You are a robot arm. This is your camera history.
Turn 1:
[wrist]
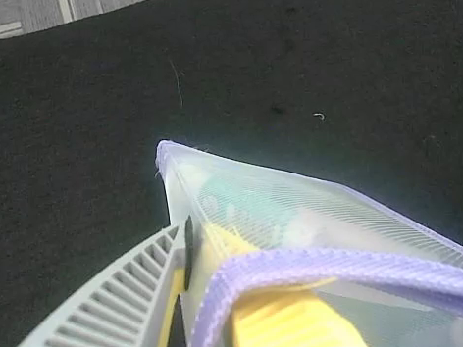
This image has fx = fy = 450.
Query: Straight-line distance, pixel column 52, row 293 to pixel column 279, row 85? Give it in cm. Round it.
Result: About 21 centimetres apart.
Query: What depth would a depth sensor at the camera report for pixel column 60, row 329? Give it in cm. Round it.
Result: Looks like 9 centimetres.
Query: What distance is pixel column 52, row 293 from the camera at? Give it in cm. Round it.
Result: 28 centimetres.
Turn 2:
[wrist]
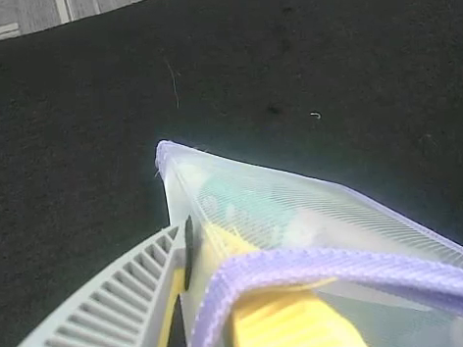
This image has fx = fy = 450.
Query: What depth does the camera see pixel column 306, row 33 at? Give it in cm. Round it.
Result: That's 35 centimetres.
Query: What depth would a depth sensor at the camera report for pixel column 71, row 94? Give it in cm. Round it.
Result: Depth: 33 centimetres.
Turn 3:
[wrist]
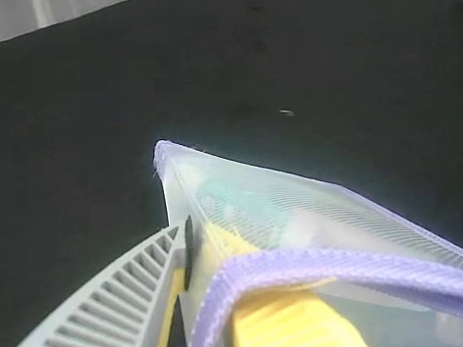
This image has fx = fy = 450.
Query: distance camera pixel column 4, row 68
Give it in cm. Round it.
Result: It's roughly 35 centimetres from the lens.
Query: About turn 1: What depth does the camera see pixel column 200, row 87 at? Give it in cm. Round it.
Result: Close to 33 centimetres.
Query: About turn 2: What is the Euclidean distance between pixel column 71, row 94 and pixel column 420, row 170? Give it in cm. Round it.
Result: Around 26 centimetres, point to point.
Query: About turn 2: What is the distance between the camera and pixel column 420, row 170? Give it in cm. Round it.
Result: 31 centimetres from the camera.
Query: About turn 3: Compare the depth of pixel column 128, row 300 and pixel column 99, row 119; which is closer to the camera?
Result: Pixel column 128, row 300, I think.
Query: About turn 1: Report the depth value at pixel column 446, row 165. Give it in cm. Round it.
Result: Depth: 31 centimetres.
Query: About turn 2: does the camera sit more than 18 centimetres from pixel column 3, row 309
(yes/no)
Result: Yes
